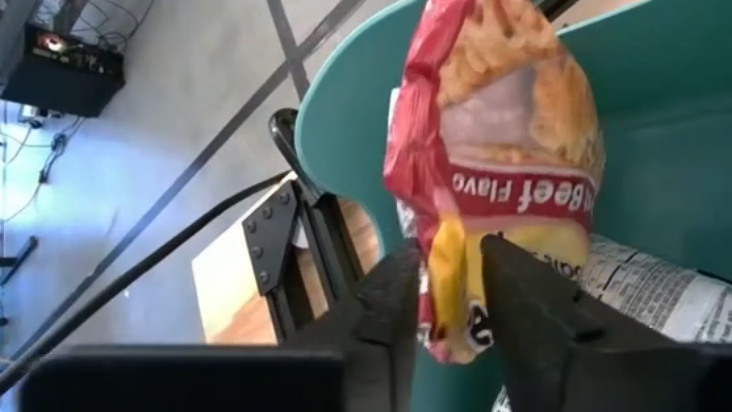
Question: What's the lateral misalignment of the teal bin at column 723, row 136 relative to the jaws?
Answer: It's 119 mm to the right.

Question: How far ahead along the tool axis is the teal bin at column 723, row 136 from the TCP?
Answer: 74 mm more.

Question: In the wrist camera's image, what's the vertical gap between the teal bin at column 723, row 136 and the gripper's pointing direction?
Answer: Move 12 mm up.

